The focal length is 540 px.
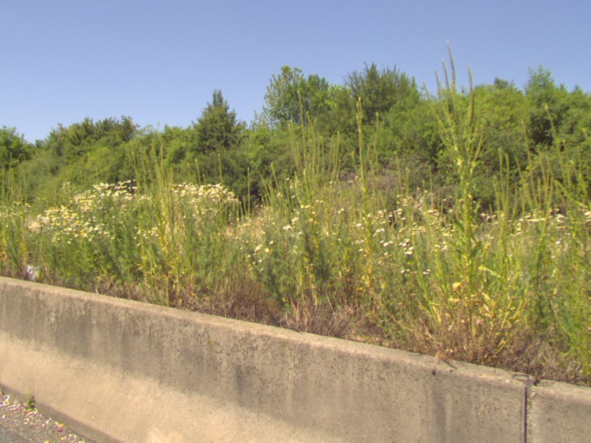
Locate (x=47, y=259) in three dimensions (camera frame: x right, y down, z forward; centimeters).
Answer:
(-253, 38, 533)

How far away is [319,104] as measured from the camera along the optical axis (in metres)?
42.7

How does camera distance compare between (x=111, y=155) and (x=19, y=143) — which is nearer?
(x=111, y=155)

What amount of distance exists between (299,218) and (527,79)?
31427 millimetres

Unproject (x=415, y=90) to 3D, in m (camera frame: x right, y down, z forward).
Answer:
(7.12, -7.63, 32.77)

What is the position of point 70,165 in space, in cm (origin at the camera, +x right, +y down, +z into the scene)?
(-2203, -525, 5098)

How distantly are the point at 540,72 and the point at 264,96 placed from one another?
25266mm

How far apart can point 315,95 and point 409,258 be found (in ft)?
135

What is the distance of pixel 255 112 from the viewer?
5084 centimetres

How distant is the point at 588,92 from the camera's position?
91.1 feet

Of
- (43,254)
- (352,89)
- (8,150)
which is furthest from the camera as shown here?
(8,150)

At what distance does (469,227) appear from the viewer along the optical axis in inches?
122

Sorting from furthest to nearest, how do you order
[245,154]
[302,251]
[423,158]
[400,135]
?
[245,154], [400,135], [423,158], [302,251]

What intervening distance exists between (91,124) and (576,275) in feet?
181

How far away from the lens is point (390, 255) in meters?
3.26

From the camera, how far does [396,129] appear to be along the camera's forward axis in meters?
30.3

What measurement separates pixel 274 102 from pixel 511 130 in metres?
26.9

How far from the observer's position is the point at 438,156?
2762 cm

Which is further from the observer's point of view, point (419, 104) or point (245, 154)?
point (245, 154)

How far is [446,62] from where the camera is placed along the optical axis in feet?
8.48

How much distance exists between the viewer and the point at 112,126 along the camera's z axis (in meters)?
50.8

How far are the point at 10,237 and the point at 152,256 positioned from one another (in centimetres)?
175
